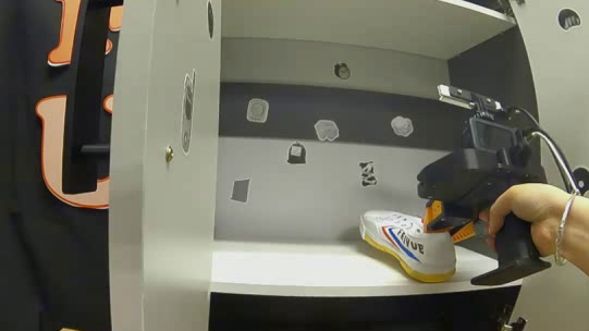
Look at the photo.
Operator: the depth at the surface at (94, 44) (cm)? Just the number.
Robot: 14.7
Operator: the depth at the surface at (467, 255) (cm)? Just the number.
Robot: 50.0
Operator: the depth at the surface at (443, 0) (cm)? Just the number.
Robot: 43.5
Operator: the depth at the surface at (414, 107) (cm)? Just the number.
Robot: 62.3
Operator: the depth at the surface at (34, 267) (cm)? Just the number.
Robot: 61.7
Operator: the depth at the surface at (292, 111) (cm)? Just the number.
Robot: 58.1
